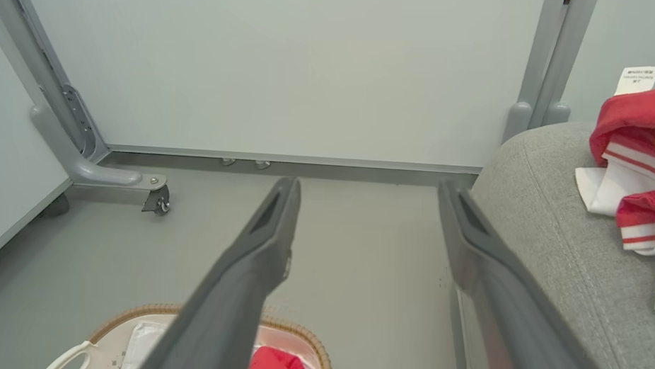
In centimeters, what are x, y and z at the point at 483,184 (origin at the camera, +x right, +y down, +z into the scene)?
(19.6, -0.1, 42.3)

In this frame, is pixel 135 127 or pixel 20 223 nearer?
pixel 20 223

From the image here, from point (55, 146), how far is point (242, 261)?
916mm

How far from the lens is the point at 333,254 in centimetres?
70.9

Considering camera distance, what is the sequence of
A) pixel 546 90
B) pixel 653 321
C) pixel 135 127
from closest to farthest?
1. pixel 653 321
2. pixel 546 90
3. pixel 135 127

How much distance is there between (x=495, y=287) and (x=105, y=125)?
1.048 metres

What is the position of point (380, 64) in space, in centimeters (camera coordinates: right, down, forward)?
(10.1, -23.1, 66.1)

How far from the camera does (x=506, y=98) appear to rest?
0.646 metres

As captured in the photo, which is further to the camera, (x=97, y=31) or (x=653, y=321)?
(x=97, y=31)

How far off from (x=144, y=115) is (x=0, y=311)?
0.482 m

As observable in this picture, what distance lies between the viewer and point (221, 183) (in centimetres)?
92.9

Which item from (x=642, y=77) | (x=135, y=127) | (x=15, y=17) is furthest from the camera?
(x=135, y=127)

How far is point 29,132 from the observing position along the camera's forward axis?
0.742 meters

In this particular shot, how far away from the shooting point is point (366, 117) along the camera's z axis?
29.07 inches

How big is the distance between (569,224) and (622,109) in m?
0.099

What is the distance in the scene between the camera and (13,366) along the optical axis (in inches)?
23.04

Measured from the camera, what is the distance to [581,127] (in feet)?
1.193

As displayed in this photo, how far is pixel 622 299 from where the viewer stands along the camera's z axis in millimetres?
210

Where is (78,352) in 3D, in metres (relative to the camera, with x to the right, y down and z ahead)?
(-0.292, 0.197, 0.420)

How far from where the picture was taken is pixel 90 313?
65.6cm

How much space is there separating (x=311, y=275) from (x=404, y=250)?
192mm

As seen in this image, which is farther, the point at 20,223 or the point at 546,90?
the point at 20,223

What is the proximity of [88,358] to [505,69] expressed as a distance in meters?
0.769
